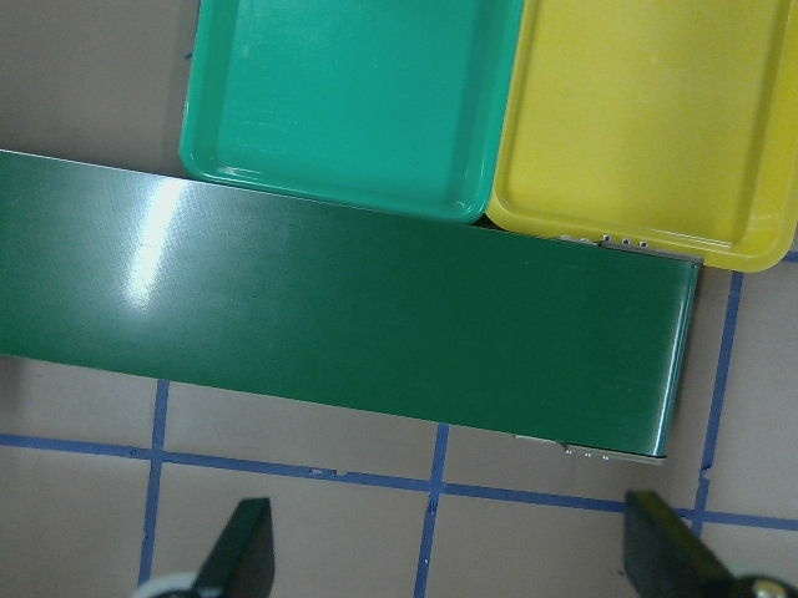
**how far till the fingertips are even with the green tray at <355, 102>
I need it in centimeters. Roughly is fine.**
Still 35 centimeters.

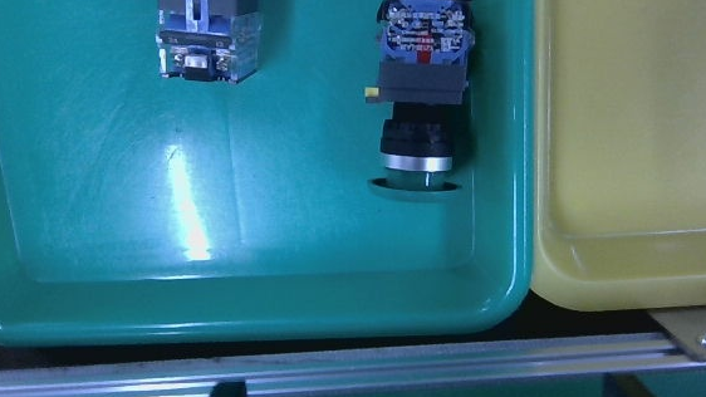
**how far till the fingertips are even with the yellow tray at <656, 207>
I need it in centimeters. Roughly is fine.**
Still 11 centimeters.

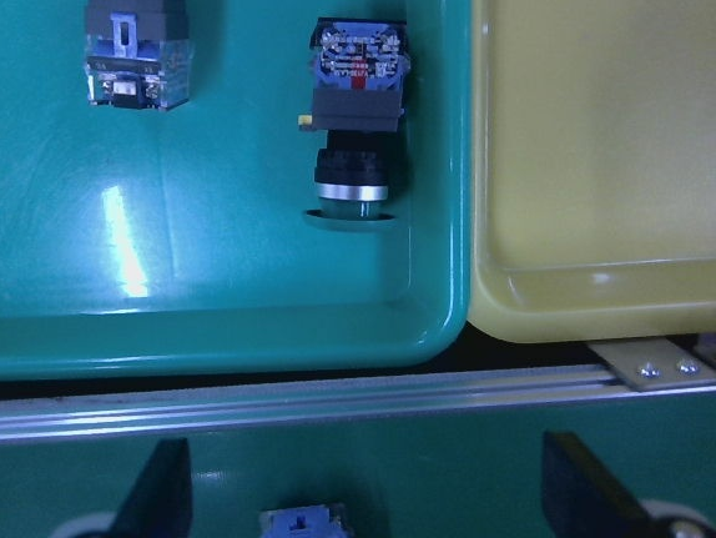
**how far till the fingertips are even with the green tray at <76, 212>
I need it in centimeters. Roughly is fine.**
Still 10 centimeters.

